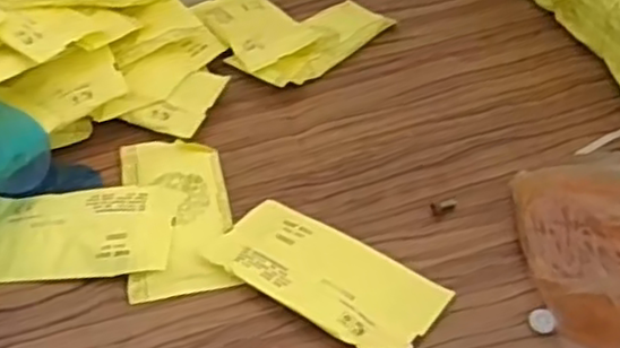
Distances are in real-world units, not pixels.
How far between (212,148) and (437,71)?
0.783 feet

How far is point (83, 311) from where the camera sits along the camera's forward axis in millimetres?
562

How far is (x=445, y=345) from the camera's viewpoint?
52.1 cm

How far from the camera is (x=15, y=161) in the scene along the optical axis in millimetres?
638

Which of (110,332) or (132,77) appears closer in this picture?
(110,332)

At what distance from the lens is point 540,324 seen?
1.709 ft

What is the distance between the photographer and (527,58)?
0.743 metres

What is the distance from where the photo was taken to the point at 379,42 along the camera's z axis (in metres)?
0.794

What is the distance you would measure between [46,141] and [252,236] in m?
0.207

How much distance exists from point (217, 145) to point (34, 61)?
0.583ft

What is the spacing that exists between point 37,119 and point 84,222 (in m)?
0.120

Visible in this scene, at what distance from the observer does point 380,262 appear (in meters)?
0.568

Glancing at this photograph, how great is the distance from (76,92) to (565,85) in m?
0.441

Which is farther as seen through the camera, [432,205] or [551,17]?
[551,17]

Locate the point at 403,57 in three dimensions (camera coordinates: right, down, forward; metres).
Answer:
(0.094, -0.118, 0.773)

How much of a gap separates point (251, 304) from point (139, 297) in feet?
0.282

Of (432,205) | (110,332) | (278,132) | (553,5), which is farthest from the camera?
(553,5)

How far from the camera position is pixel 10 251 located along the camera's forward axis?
605 millimetres

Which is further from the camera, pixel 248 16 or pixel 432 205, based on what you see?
pixel 248 16

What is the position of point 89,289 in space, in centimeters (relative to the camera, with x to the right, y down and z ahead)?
(-16.7, 8.8, 57.4)

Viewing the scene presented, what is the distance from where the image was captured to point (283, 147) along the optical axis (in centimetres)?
67.6

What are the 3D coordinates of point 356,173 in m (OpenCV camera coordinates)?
(0.040, 0.000, 0.657)

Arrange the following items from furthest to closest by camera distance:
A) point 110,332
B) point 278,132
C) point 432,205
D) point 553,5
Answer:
point 553,5
point 278,132
point 432,205
point 110,332
